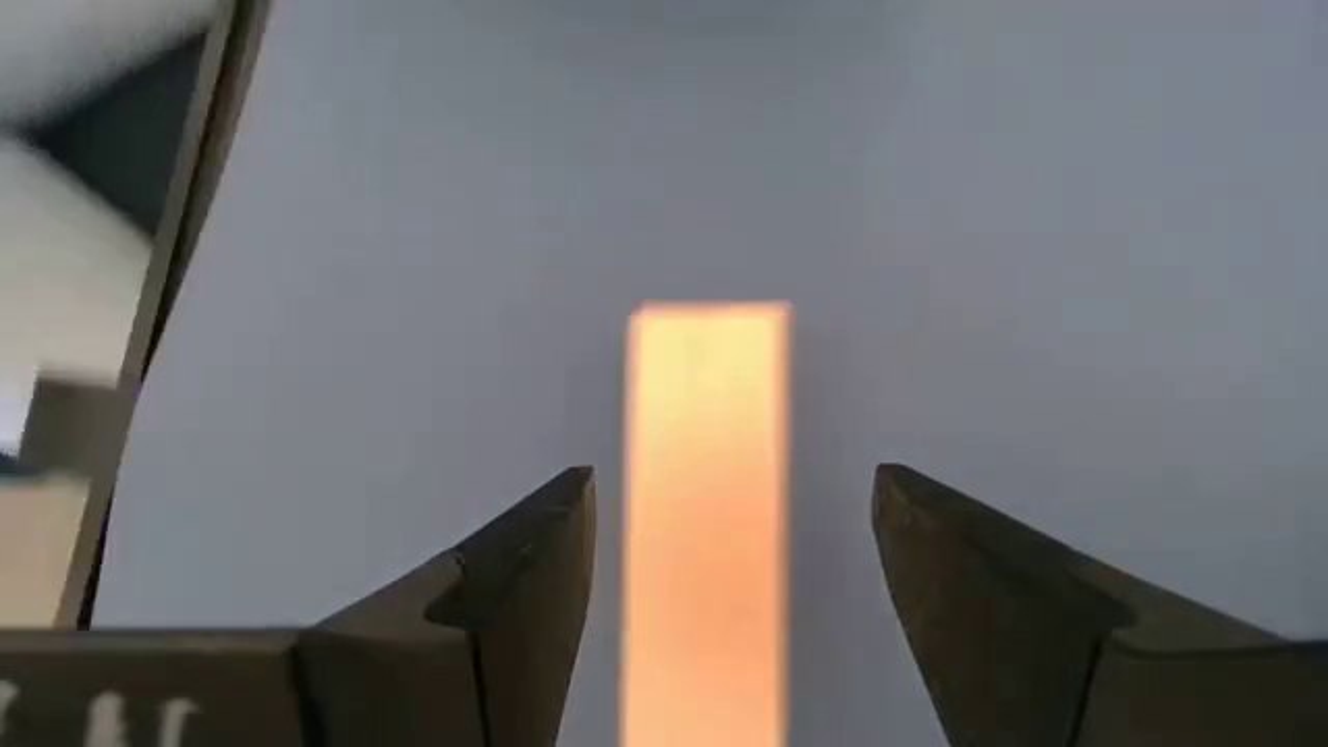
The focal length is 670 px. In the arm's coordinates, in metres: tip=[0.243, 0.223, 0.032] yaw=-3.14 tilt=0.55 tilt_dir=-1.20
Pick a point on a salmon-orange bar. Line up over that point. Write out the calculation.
Salmon-orange bar: at (706, 499)
Going straight down, the gripper lands at: (743, 489)
Gap right in the image ≈ -0.007 m
Gap up in the image ≈ -0.001 m
Image right, in the arm's axes = (cos(yaw), sin(yaw)) = (cos(-3.14), sin(-3.14)) = (-1.000, -0.002)
Image up, in the arm's axes = (-sin(yaw), cos(yaw)) = (0.002, -1.000)
Move = gap right × image right + gap up × image up = -0.007 × (-1.000, -0.002) + (-0.001) × (0.002, -1.000) = (0.007, 0.001) m
Goal = tip + move = (0.243, 0.223) + (0.007, 0.001) = (0.250, 0.224) m
Distance to move = √(0.007² + 0.001²) = 0.007 m
Lined up before the move (within 0.02 m)? 0.007 < 0.02, so yes
